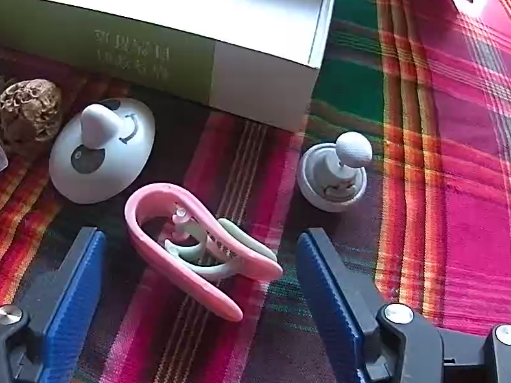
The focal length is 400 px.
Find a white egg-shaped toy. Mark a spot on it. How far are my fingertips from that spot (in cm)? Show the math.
Where the fingertips would meet: pixel (201, 244), depth ≈ 12.9 cm
White egg-shaped toy: pixel (104, 151), depth ≈ 12.5 cm
Forward = object depth - fingertip depth = 12.5 - 12.9 = -0.4 cm
Right of the fingertips ≈ -3.1 cm
Down from the fingertips ≈ -3.1 cm
Distance = √(forward² + right² + down²) = √((-0.4)² + (-3.1)² + (-3.1)²) = 4.4 cm
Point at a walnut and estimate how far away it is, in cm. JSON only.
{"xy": [28, 116], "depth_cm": 12.7}
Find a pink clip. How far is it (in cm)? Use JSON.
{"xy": [195, 252], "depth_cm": 11.2}
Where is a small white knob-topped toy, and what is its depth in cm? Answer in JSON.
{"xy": [334, 174], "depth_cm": 12.6}
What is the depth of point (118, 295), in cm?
11.5
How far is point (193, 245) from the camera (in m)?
0.115
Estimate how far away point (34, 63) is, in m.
0.175
